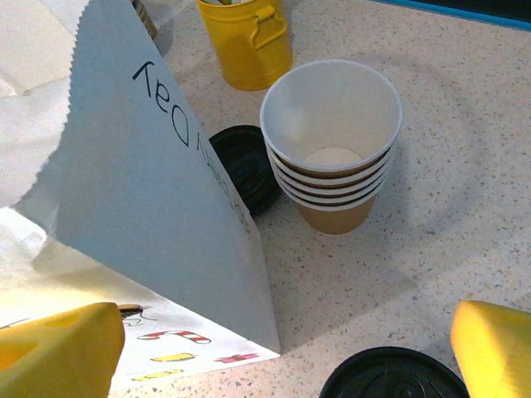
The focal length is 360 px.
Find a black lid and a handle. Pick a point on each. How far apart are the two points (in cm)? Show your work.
Black lid: at (384, 375), depth: about 18.4 cm
Handle: at (267, 12), depth: about 34.8 cm
Gap across the image: about 27.7 cm
Depth gap = 34.8 - 18.4 = 16.4 cm
Distance = sqrt(gap across the image^2 + depth gap^2) = sqrt(27.7^2 + 16.4^2) = 32.2 cm
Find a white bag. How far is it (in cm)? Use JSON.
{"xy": [134, 193], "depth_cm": 10.6}
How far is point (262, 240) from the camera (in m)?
0.342
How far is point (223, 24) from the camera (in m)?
0.357
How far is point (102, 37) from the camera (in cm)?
10.1
